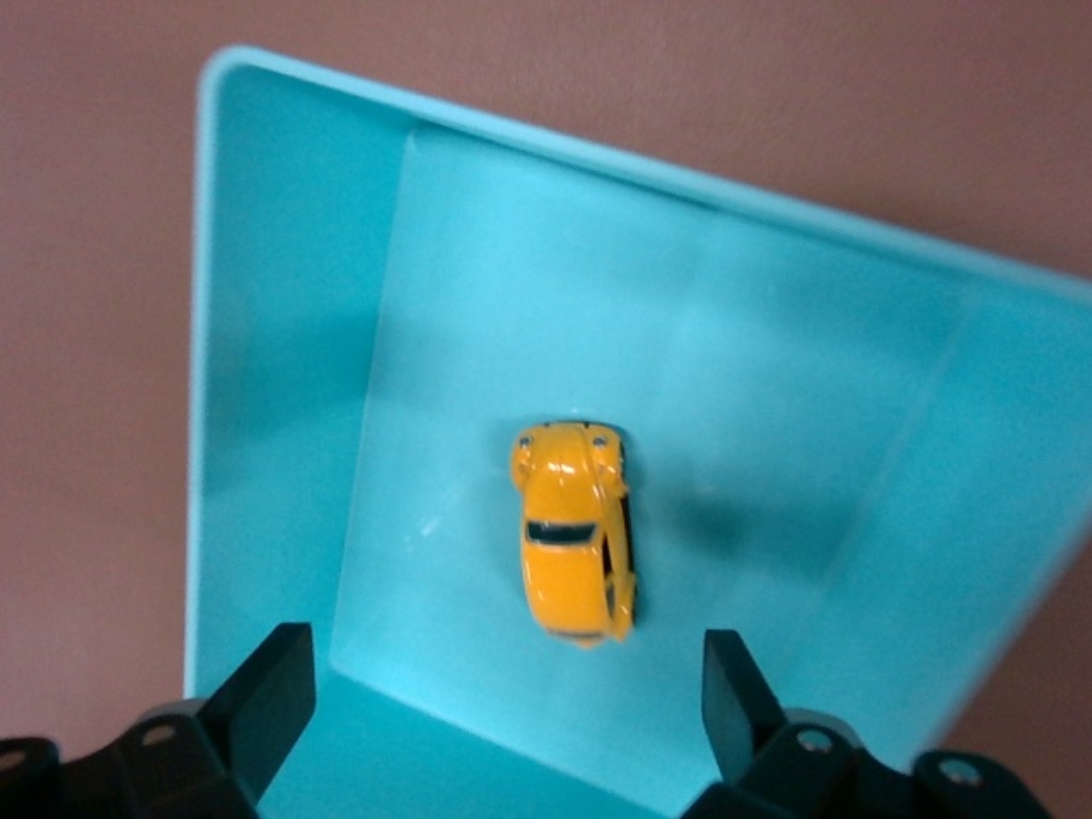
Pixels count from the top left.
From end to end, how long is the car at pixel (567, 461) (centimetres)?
9.9 cm

